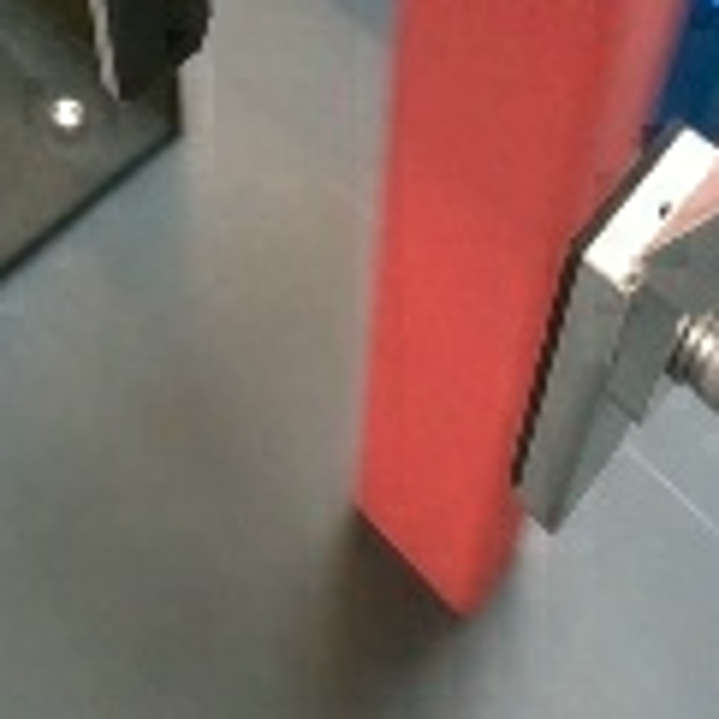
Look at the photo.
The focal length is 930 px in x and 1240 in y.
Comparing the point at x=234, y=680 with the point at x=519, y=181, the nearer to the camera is the point at x=519, y=181.
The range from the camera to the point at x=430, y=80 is 0.166 m.
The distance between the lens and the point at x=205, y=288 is 0.287 m.
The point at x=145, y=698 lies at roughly 0.223 m from the camera.
